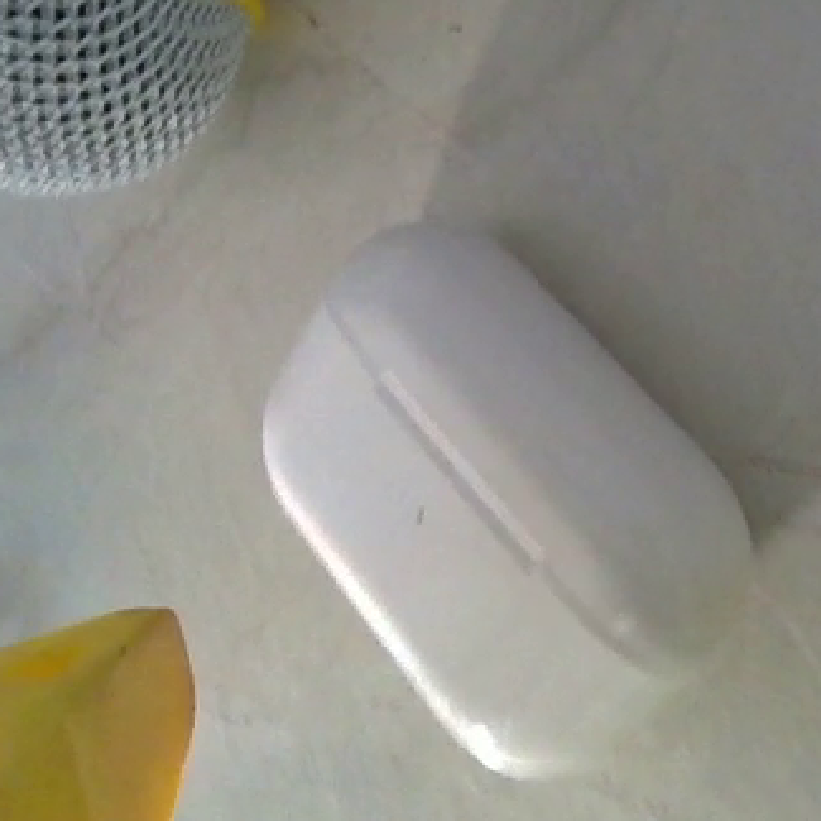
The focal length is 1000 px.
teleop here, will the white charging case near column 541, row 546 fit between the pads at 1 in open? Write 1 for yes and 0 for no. 0
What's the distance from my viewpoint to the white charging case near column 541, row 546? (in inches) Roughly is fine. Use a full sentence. From the viewpoint of this photo, the white charging case near column 541, row 546 is 4 in away.
